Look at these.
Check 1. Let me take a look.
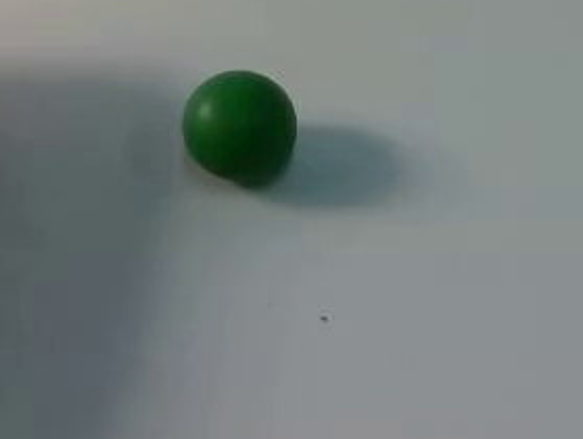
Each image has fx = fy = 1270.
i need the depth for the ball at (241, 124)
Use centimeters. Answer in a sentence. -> From where the picture was taken, the ball at (241, 124) is about 47.6 cm away.
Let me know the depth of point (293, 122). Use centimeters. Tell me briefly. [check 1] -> Looking through the camera, point (293, 122) is about 49.0 cm away.
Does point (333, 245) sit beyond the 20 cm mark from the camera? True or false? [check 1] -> True.
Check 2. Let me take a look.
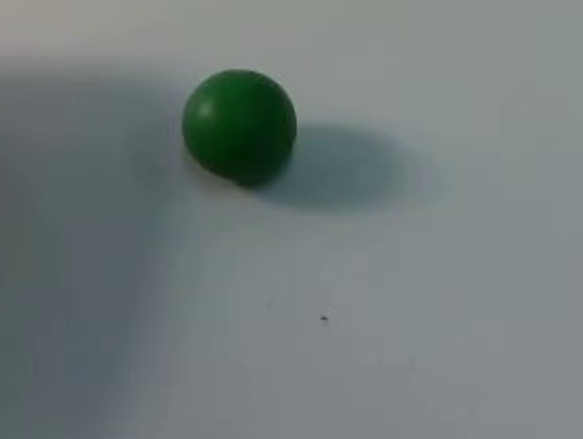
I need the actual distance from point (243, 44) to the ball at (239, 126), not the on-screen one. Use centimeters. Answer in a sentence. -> Taking depth into account, point (243, 44) and the ball at (239, 126) are 8.6 cm apart.
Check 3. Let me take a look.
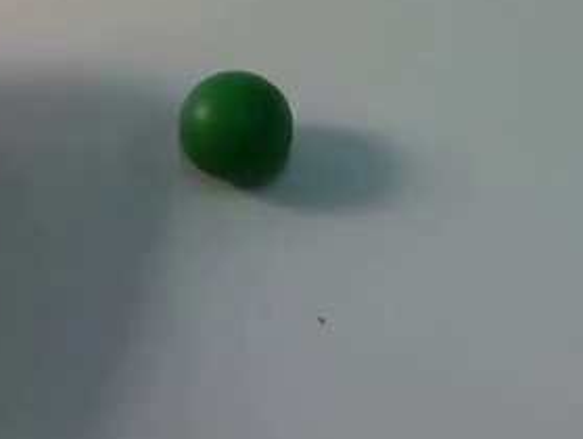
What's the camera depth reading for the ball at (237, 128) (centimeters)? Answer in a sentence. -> Relative to the camera, the ball at (237, 128) sits at a depth of 47.7 cm.
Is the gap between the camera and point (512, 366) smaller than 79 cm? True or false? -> True.
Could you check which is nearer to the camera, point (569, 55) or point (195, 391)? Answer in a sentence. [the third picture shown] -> Checking point (569, 55) against point (195, 391), the one with less depth is point (195, 391).
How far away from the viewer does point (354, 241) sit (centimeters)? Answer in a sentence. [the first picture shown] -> The distance from the camera to point (354, 241) comes out to 48.0 cm.
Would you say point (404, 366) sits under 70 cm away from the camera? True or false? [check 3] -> True.
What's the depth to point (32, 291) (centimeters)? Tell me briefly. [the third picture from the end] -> The range from the camera to point (32, 291) is 48.1 cm.
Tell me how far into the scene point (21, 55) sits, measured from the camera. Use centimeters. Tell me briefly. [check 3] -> The camera depth at point (21, 55) is 56.3 cm.
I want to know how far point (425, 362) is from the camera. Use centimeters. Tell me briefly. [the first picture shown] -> Point (425, 362) is at a depth of 44.4 cm.
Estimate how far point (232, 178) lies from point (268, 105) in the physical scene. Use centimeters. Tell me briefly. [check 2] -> As the crow flies, point (268, 105) to point (232, 178) is 3.3 cm.
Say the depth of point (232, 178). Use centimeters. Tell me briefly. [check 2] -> Looking through the camera, point (232, 178) is about 49.2 cm away.
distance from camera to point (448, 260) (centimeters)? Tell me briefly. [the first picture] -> Point (448, 260) appears at a camera distance of 46.9 cm.
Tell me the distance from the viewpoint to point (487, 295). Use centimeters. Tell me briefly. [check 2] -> Measured from the camera, point (487, 295) is 45.8 cm away.
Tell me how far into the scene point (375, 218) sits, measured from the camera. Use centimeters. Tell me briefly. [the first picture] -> From the lens, point (375, 218) is about 48.6 cm away.
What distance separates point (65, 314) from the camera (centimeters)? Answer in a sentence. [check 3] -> The distance from the camera to point (65, 314) comes out to 47.4 cm.
